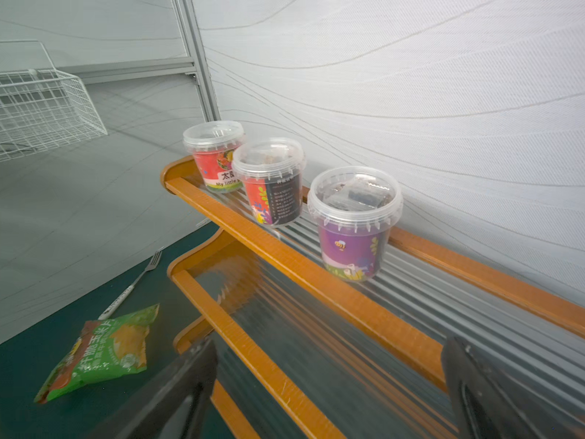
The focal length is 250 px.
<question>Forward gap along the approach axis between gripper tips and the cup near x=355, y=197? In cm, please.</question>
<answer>11.2 cm.</answer>
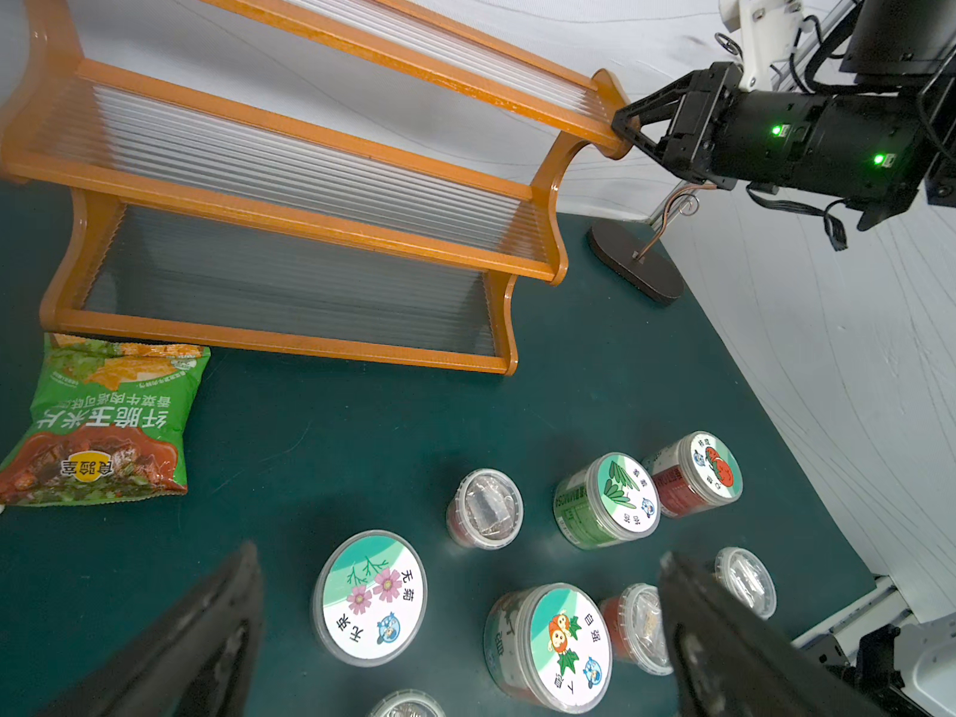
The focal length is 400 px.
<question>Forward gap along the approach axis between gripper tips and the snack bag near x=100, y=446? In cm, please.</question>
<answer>18.9 cm.</answer>
